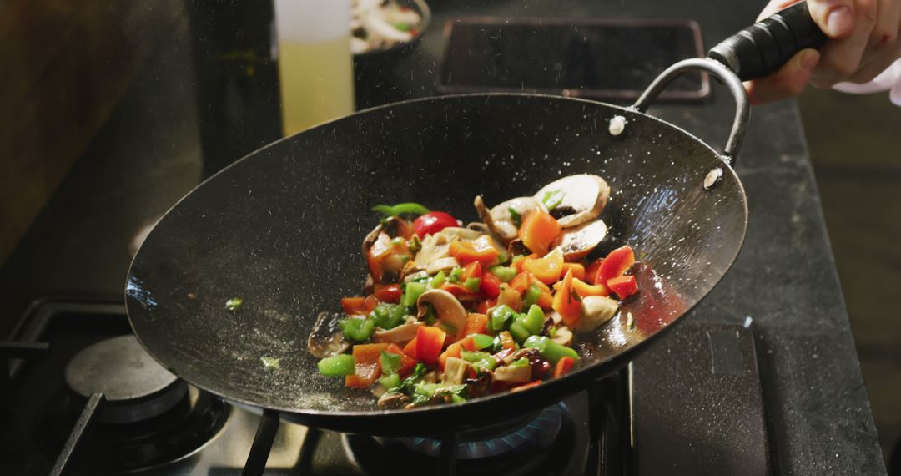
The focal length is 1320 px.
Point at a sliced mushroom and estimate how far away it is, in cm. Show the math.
Position in the image: (575, 199)
Opposite edges: (536, 200), (609, 193)
Size in the image = √((609 - 536)² + (200 - 193)²) = 73 px
True size ≈ 4.1 cm
Distance from the camera = focal length · true size / size in the image = 1320 · 4.1 / 73 = 74.1 cm
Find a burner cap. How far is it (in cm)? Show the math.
Position in the image: (123, 381)
Opposite edges: (69, 362), (179, 400)
Size in the image = √((179 - 69)² + (400 - 362)²) = 116 px
True size ≈ 6.2 cm
Distance from the camera = focal length · true size / size in the image = 1320 · 6.2 / 116 = 70.6 cm
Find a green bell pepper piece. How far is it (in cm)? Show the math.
Position in the image: (401, 209)
Opposite edges: (372, 209), (428, 209)
Size in the image = 428 - 372 = 56 px
True size ≈ 3.3 cm
Distance from the camera = focal length · true size / size in the image = 1320 · 3.3 / 56 = 77.8 cm
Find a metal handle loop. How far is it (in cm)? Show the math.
Position in the image: (720, 76)
Opposite edges: (663, 71), (747, 123)
Size in the image = √((747 - 663)² + (123 - 71)²) = 99 px
True size ≈ 5.1 cm
Distance from the camera = focal length · true size / size in the image = 1320 · 5.1 / 99 = 68.0 cm
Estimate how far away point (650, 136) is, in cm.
74.0
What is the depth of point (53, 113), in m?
0.817
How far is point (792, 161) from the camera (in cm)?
94.0
